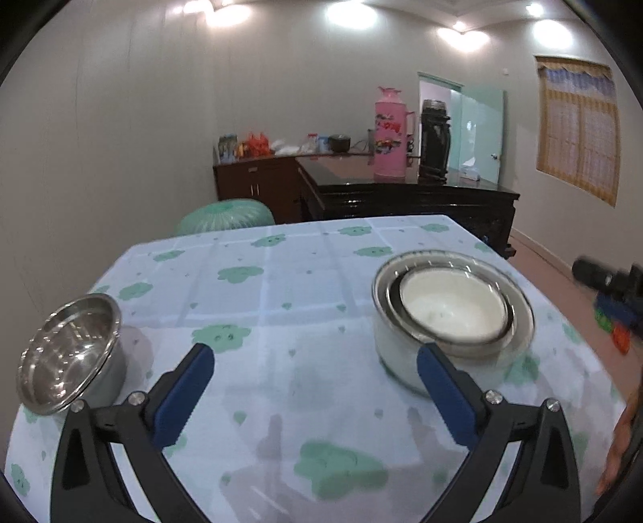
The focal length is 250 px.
Camera-to-point [498, 215] range in m? Answer: Roughly 0.853 m
Please verify whether the lens is less than 0.19 m from point [171, 253]. Answer: No
Give an estimate of the distance between point [507, 182] and point [403, 81]. (Unit: m) Answer: Roughly 1.810 m
Work out how far point [507, 182] is from the camera's viewpoint. (Unit: m) Answer: Roughly 2.178 m
Is point [313, 262] less than 0.2 m out from the lens? Answer: No
What distance is point [445, 431] from the camera at in m? Answer: Roughly 0.147 m
